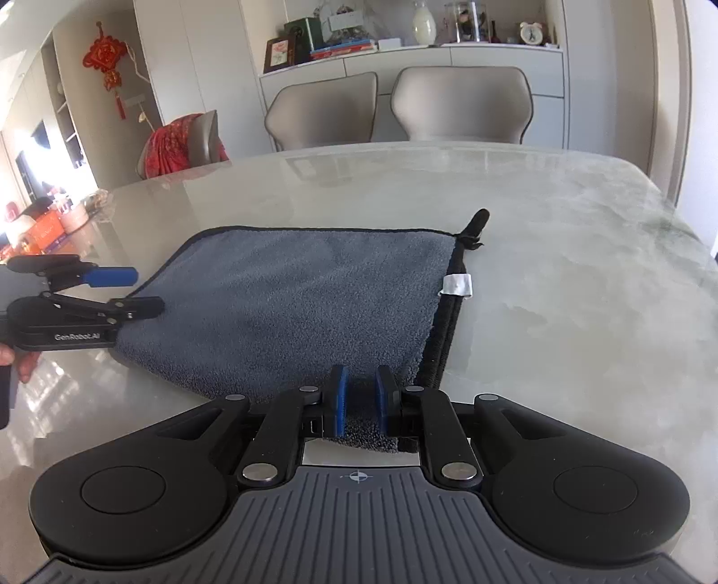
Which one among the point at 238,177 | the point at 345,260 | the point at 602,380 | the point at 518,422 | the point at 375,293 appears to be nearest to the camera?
the point at 518,422

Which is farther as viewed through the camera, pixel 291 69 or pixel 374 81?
pixel 291 69

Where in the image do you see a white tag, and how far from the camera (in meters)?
[458,285], 0.208 meters

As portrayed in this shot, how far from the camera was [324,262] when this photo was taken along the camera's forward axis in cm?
25.4

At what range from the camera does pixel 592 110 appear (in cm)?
87.3

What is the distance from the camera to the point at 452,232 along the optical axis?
287 mm

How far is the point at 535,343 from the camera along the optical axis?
0.178 m

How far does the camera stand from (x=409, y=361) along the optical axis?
17.2cm

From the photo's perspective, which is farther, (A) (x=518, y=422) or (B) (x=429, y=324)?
(B) (x=429, y=324)

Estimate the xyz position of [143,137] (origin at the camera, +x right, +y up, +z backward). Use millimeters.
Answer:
(-2138, 1562, -2530)

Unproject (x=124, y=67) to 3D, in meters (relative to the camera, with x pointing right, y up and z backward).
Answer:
(-2.251, 2.185, -2.034)

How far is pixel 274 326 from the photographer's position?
209mm

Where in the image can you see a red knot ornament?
(107,59)

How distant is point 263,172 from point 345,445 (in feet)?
1.715

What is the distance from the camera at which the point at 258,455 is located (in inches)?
2.42

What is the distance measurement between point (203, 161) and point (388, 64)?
79.6 cm

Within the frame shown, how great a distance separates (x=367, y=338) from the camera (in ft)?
0.628

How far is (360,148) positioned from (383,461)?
0.537 metres

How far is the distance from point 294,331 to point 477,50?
4.066ft
